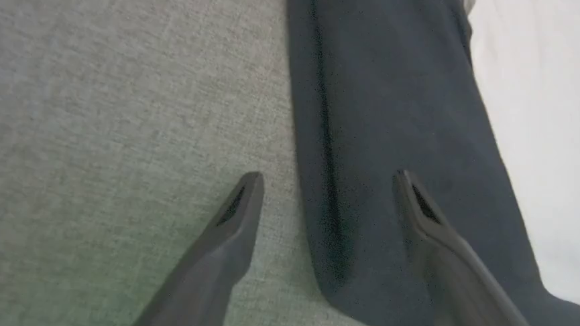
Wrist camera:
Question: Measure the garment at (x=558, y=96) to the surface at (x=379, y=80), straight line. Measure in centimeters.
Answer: 16.2

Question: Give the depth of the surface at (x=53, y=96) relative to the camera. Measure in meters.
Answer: 0.104

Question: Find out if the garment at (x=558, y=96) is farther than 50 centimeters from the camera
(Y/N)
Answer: N

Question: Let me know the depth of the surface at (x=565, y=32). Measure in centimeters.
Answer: 23.4

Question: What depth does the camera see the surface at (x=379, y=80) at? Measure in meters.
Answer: 0.144

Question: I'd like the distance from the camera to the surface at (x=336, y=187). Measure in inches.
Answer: 5.2

